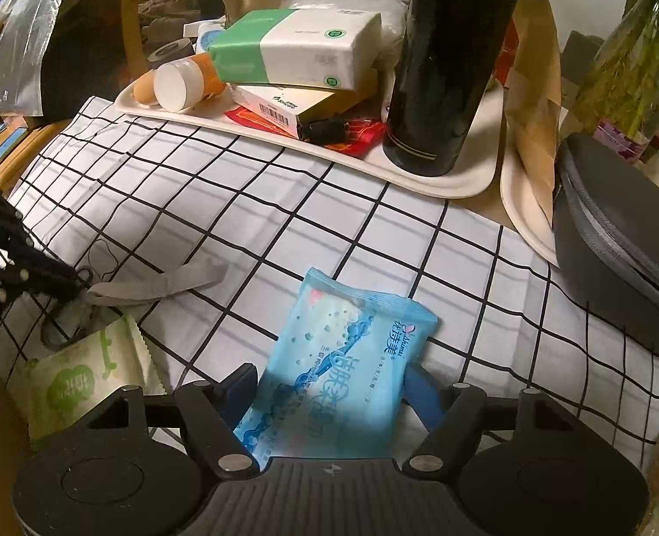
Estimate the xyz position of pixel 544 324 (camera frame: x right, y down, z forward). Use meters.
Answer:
(0.144, 0.035, 0.183)

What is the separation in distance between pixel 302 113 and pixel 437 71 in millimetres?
110

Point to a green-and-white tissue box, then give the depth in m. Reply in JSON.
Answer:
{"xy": [292, 45], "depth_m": 0.209}

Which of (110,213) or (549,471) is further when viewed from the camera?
(110,213)

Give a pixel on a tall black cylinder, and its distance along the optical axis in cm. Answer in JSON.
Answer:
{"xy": [440, 75], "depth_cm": 17.7}

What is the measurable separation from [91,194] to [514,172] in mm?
375

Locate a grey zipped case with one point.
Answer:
(613,250)

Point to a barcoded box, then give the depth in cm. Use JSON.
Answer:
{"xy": [285, 107], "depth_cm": 24.1}

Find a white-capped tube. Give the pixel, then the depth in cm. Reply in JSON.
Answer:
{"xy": [179, 84], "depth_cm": 24.6}

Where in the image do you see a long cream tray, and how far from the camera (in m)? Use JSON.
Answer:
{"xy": [458, 186], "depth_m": 0.230}

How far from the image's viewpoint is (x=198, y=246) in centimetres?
21.0

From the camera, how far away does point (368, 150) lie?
0.26 metres

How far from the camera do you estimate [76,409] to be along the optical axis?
131mm

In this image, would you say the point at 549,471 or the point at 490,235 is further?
the point at 490,235

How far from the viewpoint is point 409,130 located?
226 mm

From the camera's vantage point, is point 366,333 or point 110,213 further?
point 110,213

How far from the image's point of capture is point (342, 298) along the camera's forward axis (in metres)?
0.16

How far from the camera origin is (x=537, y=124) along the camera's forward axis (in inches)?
7.60

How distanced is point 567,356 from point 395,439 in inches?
5.35

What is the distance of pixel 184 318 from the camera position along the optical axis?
183mm

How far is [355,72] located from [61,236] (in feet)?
0.92

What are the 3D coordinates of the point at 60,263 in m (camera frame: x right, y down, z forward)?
(-0.192, -0.008, 0.174)

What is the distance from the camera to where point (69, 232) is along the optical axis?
215 millimetres
